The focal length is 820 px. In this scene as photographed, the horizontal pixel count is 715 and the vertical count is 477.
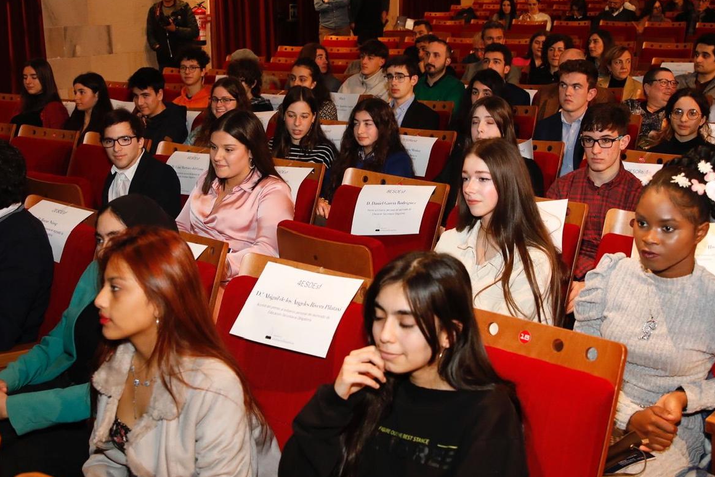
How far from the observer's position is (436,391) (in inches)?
66.3

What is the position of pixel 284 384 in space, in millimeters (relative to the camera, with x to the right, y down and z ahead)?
(-191, 378, 2156)

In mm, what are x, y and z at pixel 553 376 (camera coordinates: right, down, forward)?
(415, 291, 1747)

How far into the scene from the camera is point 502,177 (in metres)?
2.57

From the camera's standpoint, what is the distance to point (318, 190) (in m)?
3.75

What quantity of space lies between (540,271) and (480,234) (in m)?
0.23

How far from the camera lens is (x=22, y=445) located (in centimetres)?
230

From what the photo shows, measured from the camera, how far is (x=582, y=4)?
11390mm

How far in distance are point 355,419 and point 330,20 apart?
883 cm

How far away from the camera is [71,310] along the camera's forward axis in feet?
8.22

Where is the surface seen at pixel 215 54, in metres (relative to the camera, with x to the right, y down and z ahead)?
(-1.87, -2.42, 10.62)

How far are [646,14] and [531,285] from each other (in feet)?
34.0

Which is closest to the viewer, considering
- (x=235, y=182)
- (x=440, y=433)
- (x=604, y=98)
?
(x=440, y=433)

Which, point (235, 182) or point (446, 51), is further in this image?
point (446, 51)

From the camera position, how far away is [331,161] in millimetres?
4509

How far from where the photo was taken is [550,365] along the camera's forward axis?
1.77 m

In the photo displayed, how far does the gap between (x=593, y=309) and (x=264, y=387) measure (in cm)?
94

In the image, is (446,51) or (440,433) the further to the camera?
(446,51)

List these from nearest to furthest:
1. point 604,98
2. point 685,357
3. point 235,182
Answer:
point 685,357
point 235,182
point 604,98

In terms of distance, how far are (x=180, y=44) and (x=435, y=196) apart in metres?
6.73

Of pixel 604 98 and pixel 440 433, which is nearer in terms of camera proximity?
pixel 440 433

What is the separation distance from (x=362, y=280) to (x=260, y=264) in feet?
1.28

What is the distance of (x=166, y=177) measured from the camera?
3822mm
